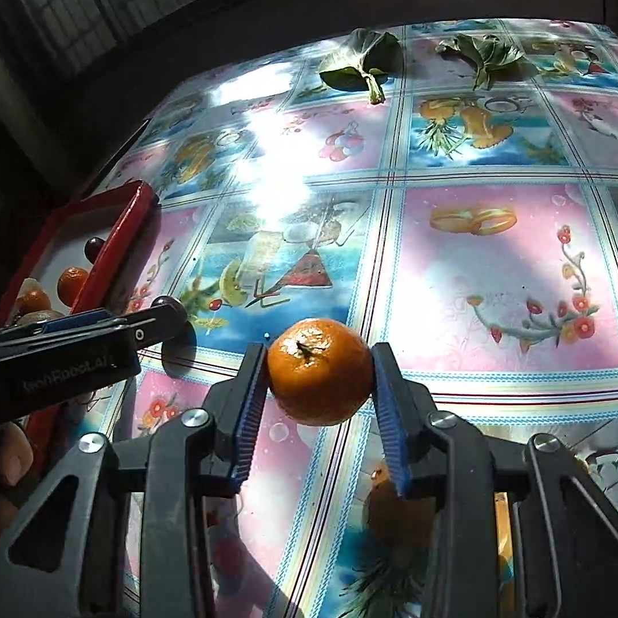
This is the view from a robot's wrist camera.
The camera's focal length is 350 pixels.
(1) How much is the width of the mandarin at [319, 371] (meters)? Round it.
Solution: 0.03
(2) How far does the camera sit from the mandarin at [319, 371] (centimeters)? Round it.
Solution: 10
